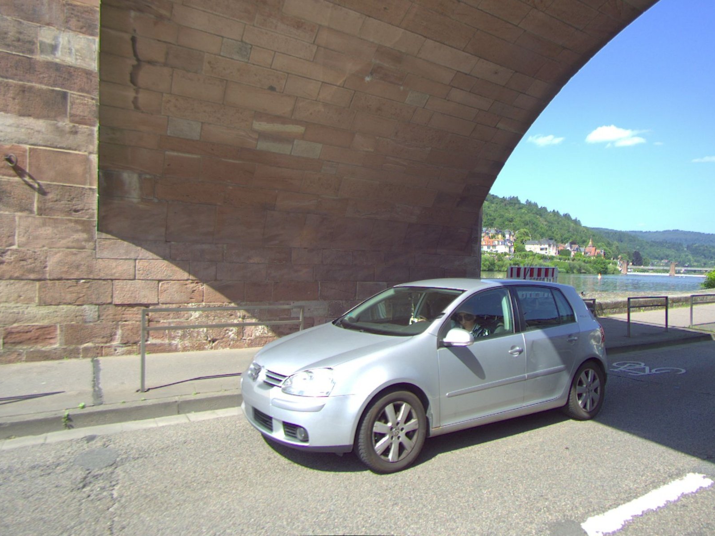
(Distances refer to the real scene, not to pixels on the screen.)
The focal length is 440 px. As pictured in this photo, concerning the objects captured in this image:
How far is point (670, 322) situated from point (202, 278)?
1276cm

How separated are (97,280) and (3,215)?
1.32 meters

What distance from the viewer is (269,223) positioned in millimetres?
7358

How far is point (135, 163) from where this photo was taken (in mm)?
5950

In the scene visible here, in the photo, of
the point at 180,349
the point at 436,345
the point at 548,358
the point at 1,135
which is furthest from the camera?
the point at 180,349

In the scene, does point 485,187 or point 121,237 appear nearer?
point 121,237

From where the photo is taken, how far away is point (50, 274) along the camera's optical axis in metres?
5.89

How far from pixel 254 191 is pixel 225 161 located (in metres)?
0.64

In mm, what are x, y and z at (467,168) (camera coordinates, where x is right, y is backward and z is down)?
(2155, -8652, -1868)

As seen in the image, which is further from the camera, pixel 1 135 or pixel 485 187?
pixel 485 187

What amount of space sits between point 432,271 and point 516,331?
5144mm

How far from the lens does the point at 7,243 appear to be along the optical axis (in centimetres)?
565

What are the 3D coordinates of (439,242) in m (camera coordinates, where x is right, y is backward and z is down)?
(1.75, -9.44, -0.53)

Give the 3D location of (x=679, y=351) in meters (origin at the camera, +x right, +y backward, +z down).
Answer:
(6.59, -9.10, 1.64)

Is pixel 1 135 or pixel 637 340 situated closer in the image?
pixel 1 135

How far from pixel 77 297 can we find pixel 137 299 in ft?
2.47

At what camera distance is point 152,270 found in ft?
21.6

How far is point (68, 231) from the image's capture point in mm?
5989

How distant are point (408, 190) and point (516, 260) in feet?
16.4

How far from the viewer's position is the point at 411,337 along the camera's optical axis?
3.69 meters

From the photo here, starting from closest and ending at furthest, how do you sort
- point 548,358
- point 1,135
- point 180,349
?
1. point 548,358
2. point 1,135
3. point 180,349

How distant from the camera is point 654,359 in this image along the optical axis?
319 inches

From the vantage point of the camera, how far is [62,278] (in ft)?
19.6
